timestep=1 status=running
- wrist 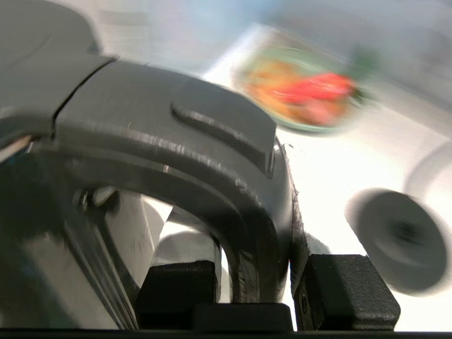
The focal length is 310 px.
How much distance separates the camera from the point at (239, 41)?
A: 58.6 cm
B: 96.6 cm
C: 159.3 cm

A

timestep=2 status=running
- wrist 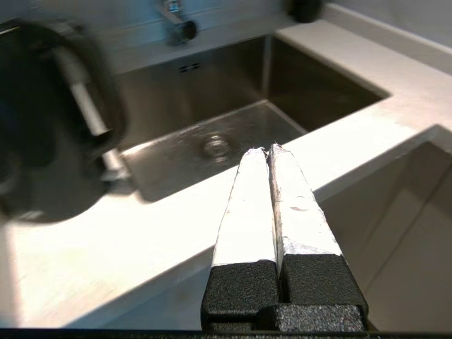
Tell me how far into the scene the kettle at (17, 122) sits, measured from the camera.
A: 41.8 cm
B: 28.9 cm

B

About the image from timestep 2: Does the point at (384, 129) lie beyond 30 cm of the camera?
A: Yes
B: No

A

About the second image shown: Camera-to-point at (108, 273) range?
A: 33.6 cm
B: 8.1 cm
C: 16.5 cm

A

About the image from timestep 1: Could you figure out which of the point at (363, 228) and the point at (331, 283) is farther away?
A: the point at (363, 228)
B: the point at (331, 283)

A

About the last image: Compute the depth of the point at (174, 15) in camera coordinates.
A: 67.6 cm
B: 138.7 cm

A

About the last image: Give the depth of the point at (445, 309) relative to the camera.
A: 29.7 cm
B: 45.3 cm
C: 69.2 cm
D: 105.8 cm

C

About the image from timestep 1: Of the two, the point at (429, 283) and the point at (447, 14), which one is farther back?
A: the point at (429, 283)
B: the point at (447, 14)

B

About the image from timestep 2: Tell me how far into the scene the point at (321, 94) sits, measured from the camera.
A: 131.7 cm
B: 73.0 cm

B

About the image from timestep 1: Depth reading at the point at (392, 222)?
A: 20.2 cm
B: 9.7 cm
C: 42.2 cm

C

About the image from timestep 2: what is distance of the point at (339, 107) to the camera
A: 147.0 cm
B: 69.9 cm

B

